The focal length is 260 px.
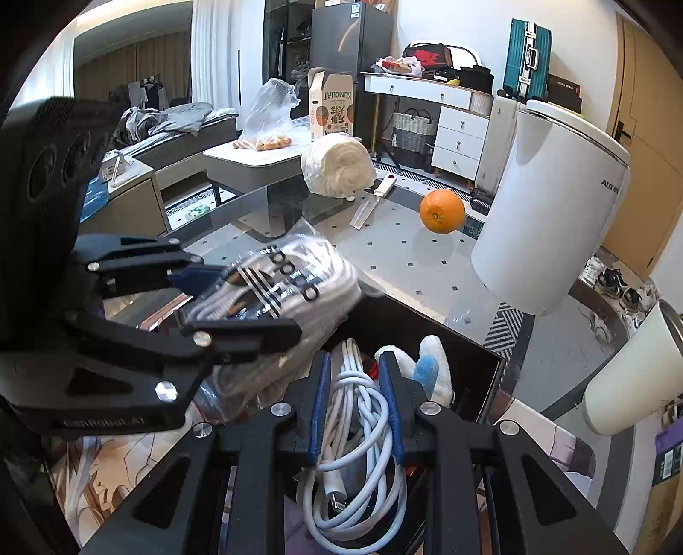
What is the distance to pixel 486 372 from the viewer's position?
0.441ft

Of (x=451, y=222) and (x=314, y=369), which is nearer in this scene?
(x=314, y=369)

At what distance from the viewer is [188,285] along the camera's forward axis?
122 mm

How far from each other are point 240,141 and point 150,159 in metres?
0.733

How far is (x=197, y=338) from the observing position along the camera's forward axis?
0.283 ft

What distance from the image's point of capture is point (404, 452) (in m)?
0.066

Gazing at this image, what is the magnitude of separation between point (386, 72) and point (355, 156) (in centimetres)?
177.4

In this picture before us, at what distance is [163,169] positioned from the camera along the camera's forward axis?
1.177 m

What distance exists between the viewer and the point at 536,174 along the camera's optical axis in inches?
7.29

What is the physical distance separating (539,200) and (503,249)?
0.247 ft

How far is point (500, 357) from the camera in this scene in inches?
5.03

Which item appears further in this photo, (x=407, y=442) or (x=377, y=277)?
(x=377, y=277)

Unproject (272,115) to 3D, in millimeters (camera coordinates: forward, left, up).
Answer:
(887, 351, 769)

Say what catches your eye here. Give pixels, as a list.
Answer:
- coiled white cable (357, 431)
- bagged laces (273, 295)

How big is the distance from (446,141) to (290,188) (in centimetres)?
159.3

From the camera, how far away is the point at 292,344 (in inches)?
4.86

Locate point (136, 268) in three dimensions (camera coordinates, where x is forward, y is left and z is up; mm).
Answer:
(101, 113, 14)
